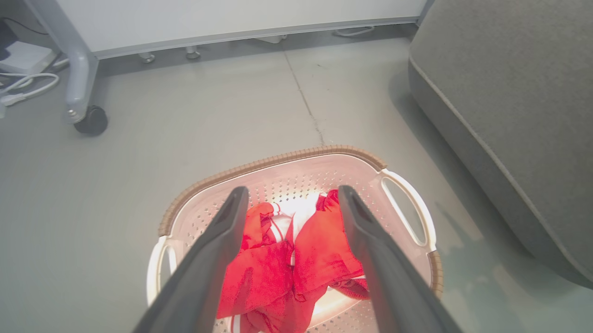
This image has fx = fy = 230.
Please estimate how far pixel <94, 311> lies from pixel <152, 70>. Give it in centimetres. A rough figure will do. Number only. 55
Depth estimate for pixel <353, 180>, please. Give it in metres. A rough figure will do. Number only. 0.35
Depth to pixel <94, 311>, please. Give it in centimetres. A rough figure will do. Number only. 32
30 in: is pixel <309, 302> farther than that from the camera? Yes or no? no
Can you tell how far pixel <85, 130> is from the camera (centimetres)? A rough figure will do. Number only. 46
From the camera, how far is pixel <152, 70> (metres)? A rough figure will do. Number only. 0.60
